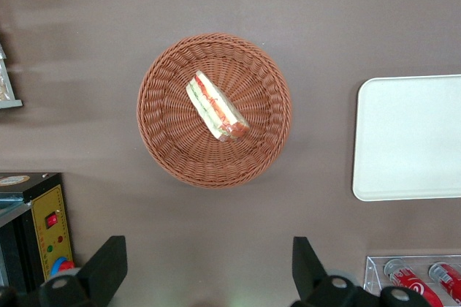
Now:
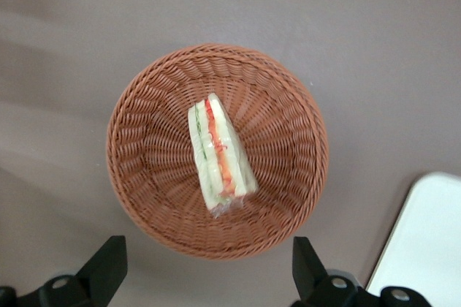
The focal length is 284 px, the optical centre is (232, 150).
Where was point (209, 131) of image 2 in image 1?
[203, 94]
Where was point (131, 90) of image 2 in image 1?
[144, 85]
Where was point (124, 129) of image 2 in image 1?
[147, 114]
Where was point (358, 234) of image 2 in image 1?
[333, 140]
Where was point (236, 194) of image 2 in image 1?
[231, 123]
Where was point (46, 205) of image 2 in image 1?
[108, 189]
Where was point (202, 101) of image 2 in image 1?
[193, 78]
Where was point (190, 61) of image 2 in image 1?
[177, 53]
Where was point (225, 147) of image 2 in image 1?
[216, 99]
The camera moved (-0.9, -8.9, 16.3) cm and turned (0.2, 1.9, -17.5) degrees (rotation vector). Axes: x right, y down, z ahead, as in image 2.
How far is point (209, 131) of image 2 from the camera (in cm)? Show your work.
Match in image 1: (203, 94)
Lens distortion: small
Without the rotation = (203, 94) rotated by (-0.2, -1.9, 17.5) degrees = (212, 87)
Shift in y = 87 − 131 = -44 px
Pixels from centre = 87 − 150 = -63 px
Depth = (focal length × move down − pixels from centre × move ahead) ÷ shift = (284 × (-8.9) − (-63) × 16.3) ÷ (-44) = (-2527.6 − (-1026.9)) ÷ (-44) = -1500.7 ÷ (-44) = 34.1 cm
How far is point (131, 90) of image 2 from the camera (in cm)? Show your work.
Match in image 1: (144, 85)
Lens distortion: small
Without the rotation = (144, 85) rotated by (-0.2, -1.9, 17.5) degrees = (158, 60)
Shift in y = 60 − 90 = -30 px
Pixels from centre = 60 − 150 = -90 px
Depth = (focal length × move down − pixels from centre × move ahead) ÷ shift = (284 × (-8.9) − (-90) × 16.3) ÷ (-30) = (-2527.6 − (-1467)) ÷ (-30) = -1060.6 ÷ (-30) = 35.4 cm
